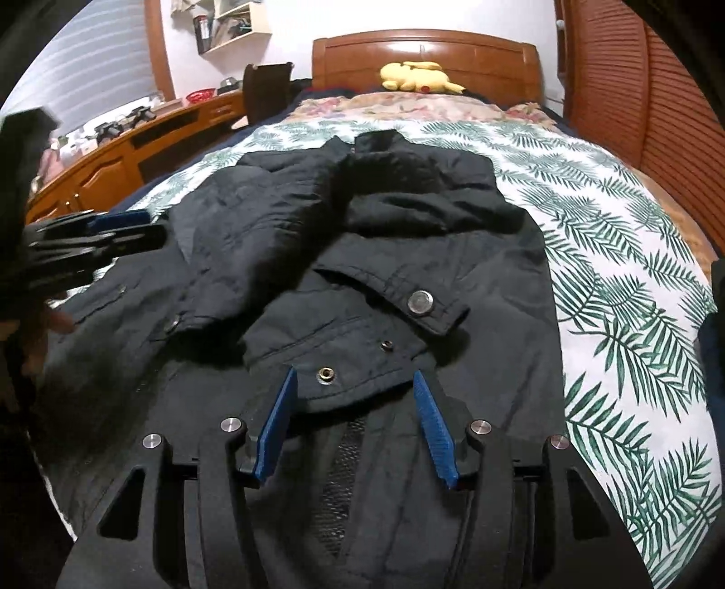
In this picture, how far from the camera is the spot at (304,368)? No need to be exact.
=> It's 14 centimeters away.
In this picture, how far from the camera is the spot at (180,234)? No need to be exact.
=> It's 31 centimeters away.
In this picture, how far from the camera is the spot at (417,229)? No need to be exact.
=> It's 26 centimeters away.
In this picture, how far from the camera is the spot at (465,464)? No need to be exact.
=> It's 6 centimeters away.
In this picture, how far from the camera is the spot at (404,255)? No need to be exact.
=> It's 24 centimeters away.
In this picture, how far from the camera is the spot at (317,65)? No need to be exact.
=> It's 138 centimeters away.
